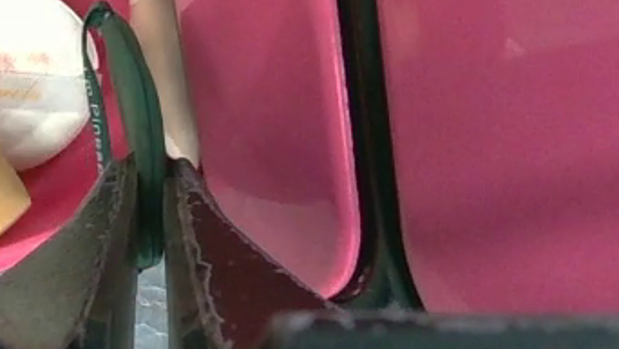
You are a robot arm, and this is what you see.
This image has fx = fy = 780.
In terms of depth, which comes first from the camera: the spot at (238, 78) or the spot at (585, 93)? spot at (585, 93)
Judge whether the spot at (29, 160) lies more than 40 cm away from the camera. No
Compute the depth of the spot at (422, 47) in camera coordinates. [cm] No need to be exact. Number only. 11
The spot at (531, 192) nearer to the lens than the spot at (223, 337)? No
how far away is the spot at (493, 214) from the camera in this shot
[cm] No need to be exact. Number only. 11
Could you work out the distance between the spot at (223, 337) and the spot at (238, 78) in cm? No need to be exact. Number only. 8
